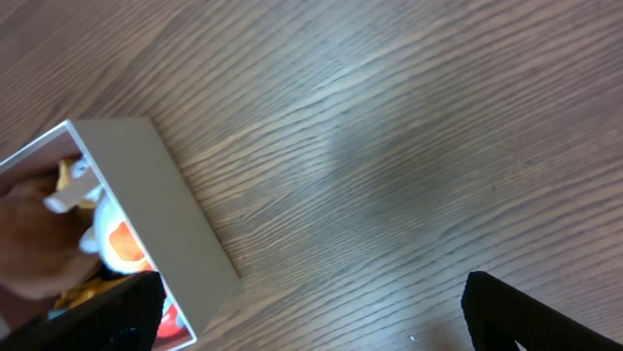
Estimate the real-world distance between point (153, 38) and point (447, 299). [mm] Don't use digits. Three hundred seventy-three millimetres
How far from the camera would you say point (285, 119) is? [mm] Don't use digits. Two hundred ninety-one millimetres
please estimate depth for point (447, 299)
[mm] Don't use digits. Two hundred ninety-eight millimetres
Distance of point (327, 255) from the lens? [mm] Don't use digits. Three hundred eleven millimetres
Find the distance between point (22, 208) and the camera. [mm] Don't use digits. Two hundred eighty-one millimetres
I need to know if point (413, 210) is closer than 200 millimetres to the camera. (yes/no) No
